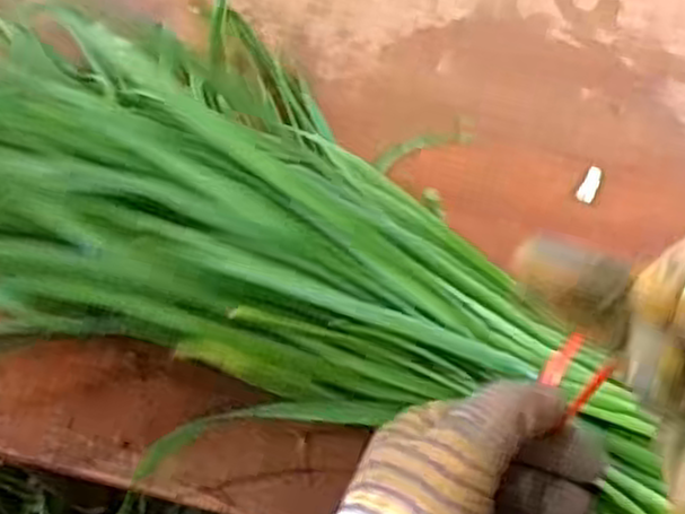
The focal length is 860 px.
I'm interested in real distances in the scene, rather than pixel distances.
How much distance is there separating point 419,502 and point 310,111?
304mm

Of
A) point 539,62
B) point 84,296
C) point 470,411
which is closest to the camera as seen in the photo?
point 470,411

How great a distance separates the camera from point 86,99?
1.329 ft

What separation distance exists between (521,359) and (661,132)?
0.241m

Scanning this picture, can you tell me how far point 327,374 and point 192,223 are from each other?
0.084 metres

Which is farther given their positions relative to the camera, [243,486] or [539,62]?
[539,62]

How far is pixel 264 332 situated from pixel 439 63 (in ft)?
0.877

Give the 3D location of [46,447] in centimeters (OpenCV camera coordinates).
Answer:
(-15.2, 9.8, 44.2)

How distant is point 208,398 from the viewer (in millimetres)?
457

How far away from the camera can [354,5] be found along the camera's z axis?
0.576 meters

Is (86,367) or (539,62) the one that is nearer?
(86,367)

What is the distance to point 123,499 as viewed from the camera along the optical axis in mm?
748

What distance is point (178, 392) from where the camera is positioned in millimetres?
461

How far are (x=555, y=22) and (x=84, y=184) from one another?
343mm

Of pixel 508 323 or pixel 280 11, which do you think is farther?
pixel 280 11

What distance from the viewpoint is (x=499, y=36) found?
563mm

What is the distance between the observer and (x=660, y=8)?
568 millimetres

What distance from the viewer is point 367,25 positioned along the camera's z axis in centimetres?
56.8

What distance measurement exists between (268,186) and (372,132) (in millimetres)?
169

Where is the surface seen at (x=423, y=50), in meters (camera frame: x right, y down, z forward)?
(0.052, -0.130, 0.560)

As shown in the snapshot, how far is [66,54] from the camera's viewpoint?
0.536 metres

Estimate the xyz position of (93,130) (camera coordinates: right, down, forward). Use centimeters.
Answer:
(-11.0, -5.5, 39.1)

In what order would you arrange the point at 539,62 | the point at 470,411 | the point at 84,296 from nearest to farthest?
the point at 470,411 → the point at 84,296 → the point at 539,62
